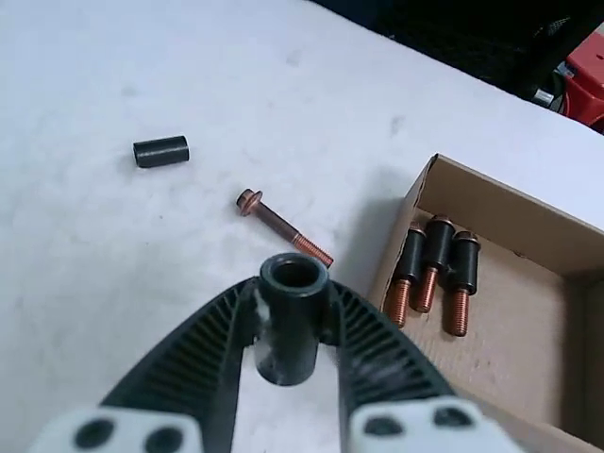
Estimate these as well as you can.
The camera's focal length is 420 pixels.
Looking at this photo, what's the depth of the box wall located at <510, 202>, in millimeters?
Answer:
291 millimeters
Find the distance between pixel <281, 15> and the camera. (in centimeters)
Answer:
43.2 centimeters
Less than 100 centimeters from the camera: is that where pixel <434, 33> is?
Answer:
yes
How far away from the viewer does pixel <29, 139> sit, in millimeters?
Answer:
287 millimeters
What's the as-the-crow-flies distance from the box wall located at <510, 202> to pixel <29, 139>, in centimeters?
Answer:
32.7 centimeters
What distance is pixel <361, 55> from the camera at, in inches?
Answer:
16.7 inches
